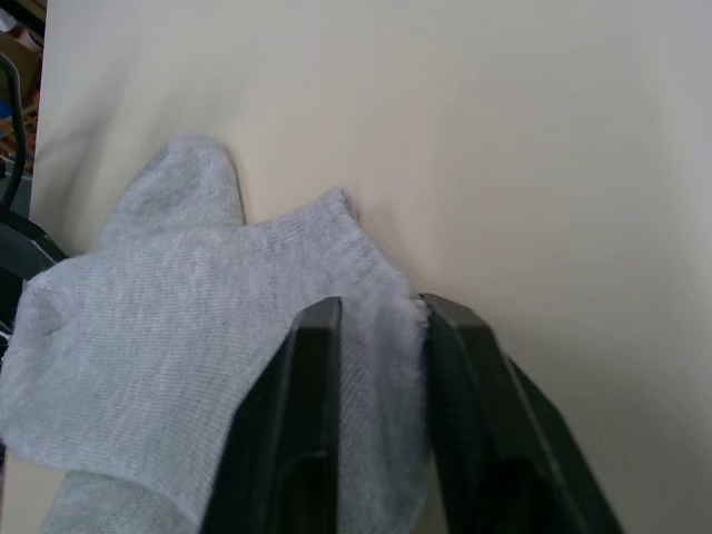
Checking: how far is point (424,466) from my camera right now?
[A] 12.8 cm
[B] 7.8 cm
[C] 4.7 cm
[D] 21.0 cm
[B]
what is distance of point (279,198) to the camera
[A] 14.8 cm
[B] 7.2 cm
[A]
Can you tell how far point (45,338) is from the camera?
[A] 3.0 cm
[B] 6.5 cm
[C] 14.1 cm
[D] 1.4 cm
[C]
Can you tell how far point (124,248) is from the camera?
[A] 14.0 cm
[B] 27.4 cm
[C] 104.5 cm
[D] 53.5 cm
[A]
